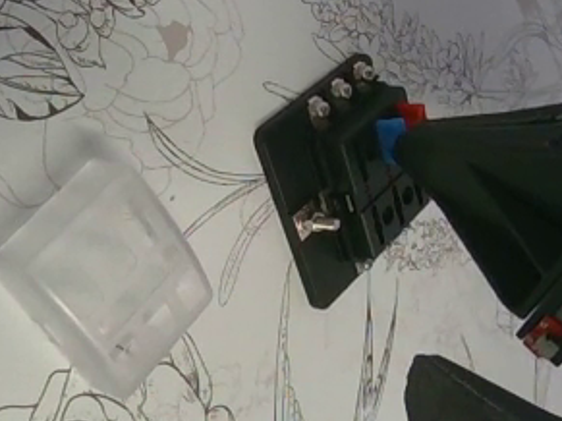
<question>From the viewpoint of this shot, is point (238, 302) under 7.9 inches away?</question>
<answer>No</answer>
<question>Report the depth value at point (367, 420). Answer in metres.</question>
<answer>0.365 metres</answer>
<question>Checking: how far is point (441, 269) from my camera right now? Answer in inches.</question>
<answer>15.6 inches</answer>
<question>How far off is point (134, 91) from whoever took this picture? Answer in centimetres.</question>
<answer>24.3 centimetres</answer>
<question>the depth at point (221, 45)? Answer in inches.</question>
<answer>10.5 inches</answer>
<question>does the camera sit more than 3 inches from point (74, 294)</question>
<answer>Yes</answer>
